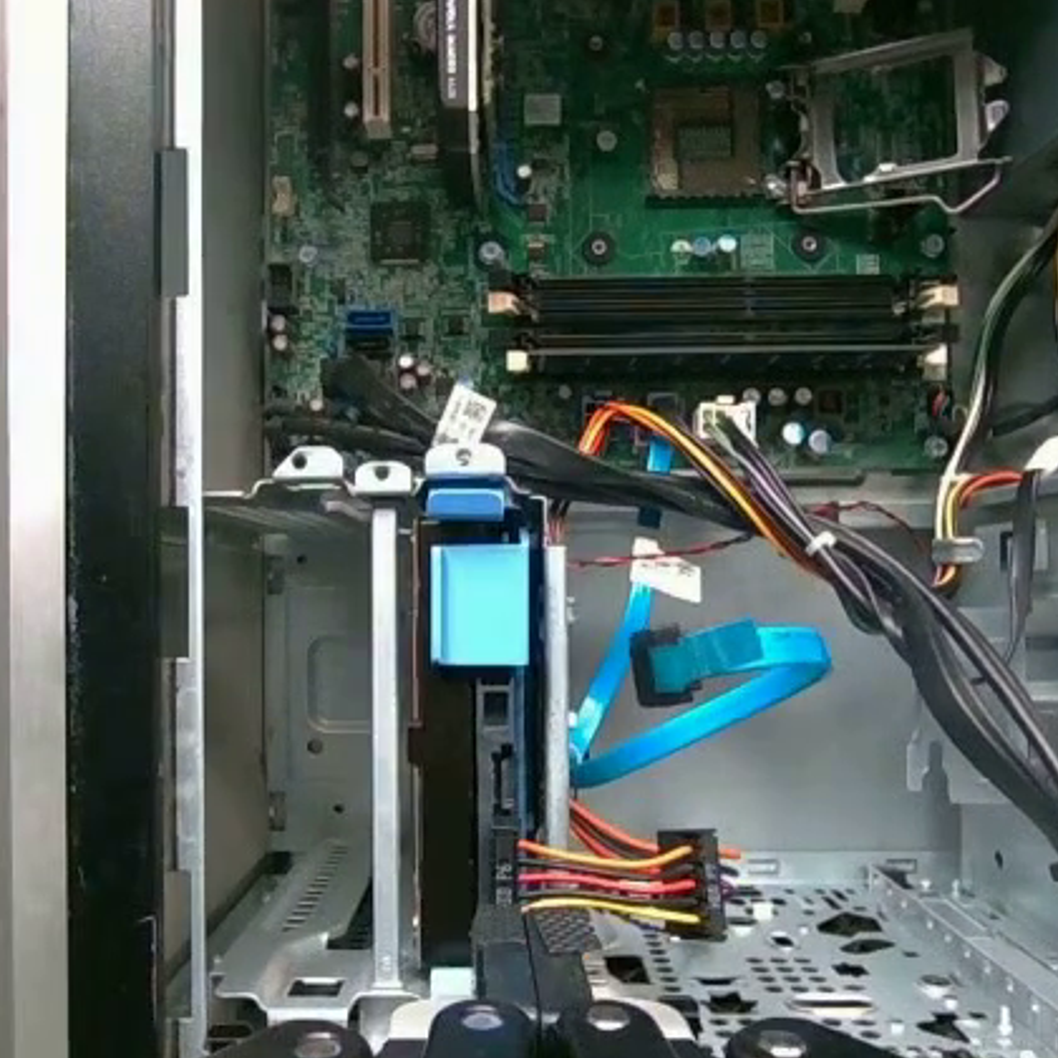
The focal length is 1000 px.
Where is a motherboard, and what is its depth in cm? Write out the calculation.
Position in the image: (532, 180)
Endpoints: (268, 216), (948, 216)
Size in pixels = 948 − 268 = 680 px
True size ≈ 24.3 cm
Distance = focal length × true size ÷ size in pixels = 1000 × 24.3 ÷ 680 = 35.7 cm
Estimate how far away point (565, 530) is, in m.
0.31
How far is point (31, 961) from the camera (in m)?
0.38
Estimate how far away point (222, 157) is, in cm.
31.4
